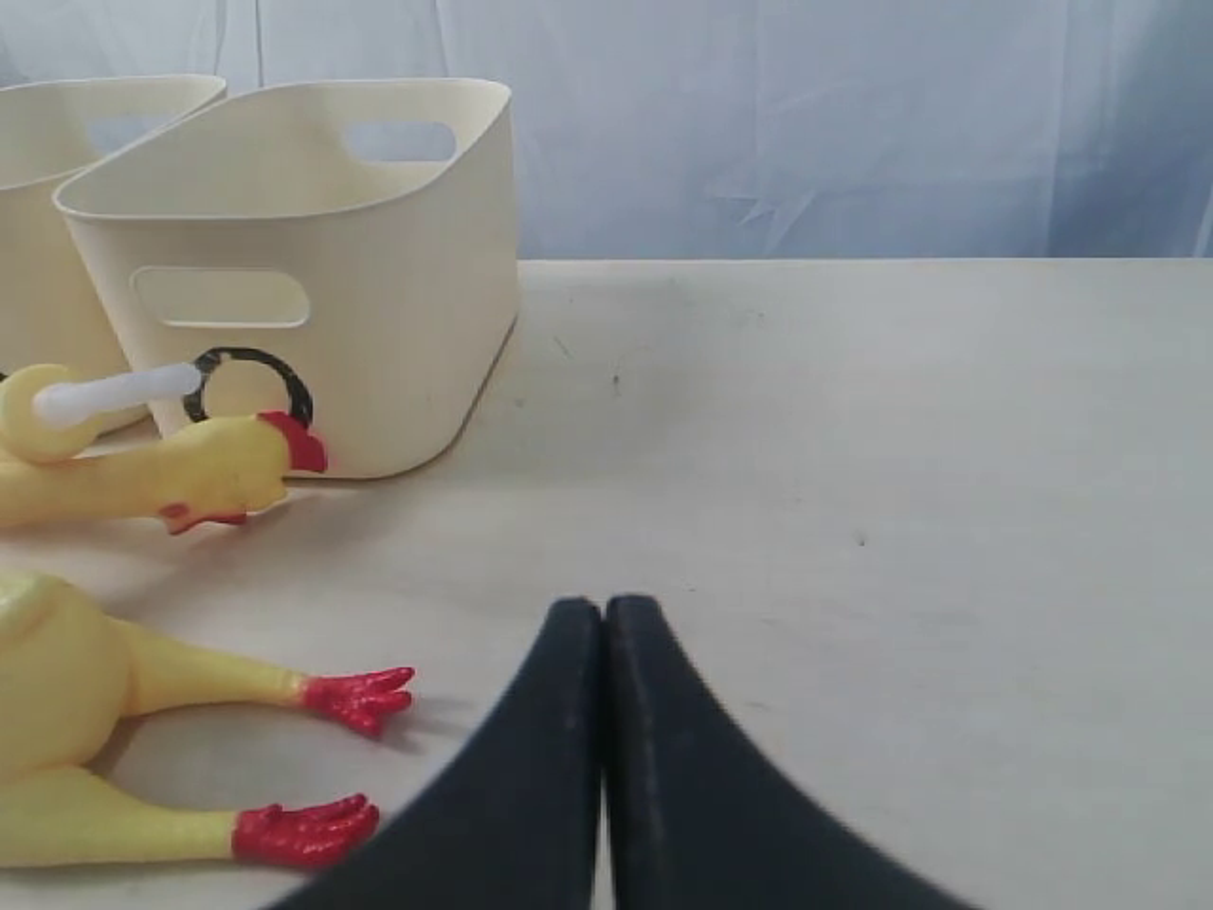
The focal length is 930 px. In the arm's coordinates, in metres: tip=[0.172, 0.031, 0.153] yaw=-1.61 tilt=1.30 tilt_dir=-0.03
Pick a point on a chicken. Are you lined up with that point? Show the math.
Chicken: at (220, 469)
Going straight down, the gripper lands: below the picture
Gap right in the picture ~ -0.170 m
Gap up in the picture ~ 0.241 m
Picture right, in the arm's axes = (cos(yaw), sin(yaw)) = (cos(-1.61), sin(-1.61)) = (-0.039, -0.999)
Picture up, in the arm's axes = (-sin(yaw), cos(yaw)) = (0.999, -0.039)
Move = gap right * picture right + gap up * picture up = -0.170 * (-0.039, -0.999) + 0.241 * (0.999, -0.039) = (0.247, 0.160) m
Goal = tip + move = (0.172, 0.031) + (0.247, 0.160) = (0.419, 0.191) m
Length of the move = sqrt(0.247**2 + 0.160**2) = 0.294 m
Lined up (within 0.02 m)? 0.294 >= 0.02, so no
